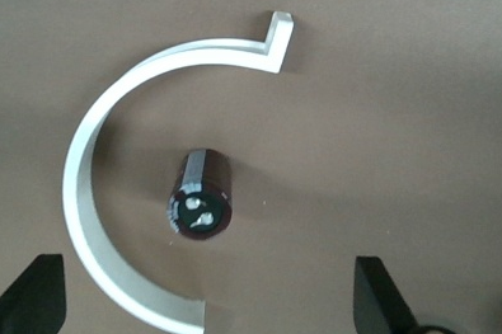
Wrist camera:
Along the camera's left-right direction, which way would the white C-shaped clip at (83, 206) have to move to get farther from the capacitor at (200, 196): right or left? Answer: Left.
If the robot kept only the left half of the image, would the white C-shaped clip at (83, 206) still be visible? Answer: Yes.
